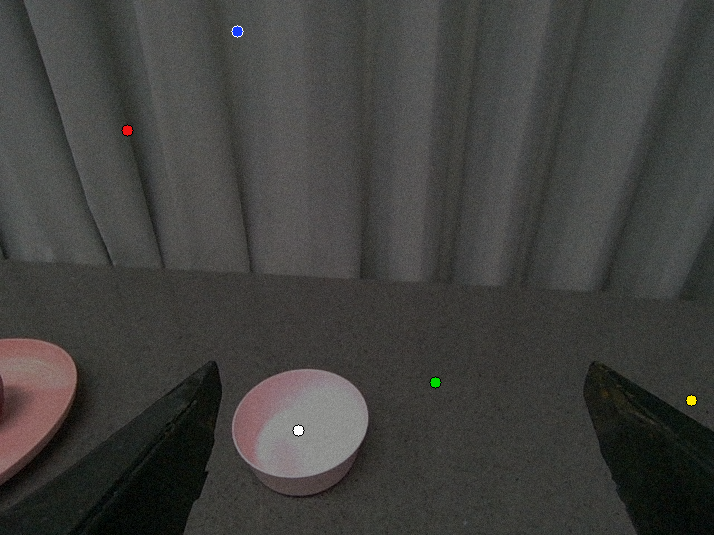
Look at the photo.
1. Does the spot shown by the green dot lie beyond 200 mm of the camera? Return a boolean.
true
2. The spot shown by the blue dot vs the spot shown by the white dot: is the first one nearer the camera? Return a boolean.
false
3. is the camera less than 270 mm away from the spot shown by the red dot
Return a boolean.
false
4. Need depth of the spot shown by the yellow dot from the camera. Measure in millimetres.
486 mm
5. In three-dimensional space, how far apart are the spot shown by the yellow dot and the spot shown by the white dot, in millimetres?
430 mm
